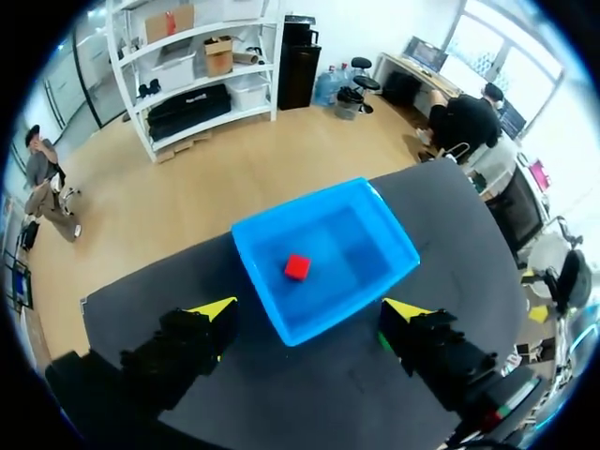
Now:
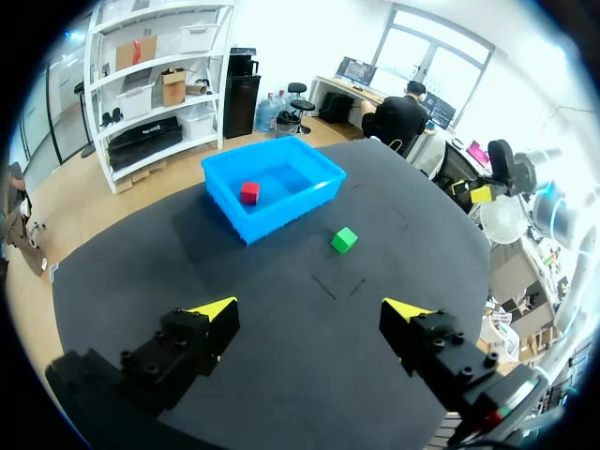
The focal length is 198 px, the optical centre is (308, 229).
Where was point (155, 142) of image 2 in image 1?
[198, 112]
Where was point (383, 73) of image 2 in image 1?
[455, 62]
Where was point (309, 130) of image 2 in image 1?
[372, 110]
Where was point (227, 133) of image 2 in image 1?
[282, 104]
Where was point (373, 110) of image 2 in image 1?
[444, 102]
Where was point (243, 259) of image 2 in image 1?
[281, 350]
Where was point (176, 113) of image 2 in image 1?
[224, 82]
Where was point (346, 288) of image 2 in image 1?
[375, 384]
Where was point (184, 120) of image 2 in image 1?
[232, 90]
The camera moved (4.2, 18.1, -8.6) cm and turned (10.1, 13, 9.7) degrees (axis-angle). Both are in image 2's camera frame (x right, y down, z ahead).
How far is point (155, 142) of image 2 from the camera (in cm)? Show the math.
In image 1: (198, 112)
Lens distortion: too large to triangulate
Estimated depth ≈ 112.4 cm
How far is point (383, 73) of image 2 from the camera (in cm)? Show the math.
In image 1: (455, 62)
Lens distortion: too large to triangulate
Estimated depth ≈ 207.6 cm
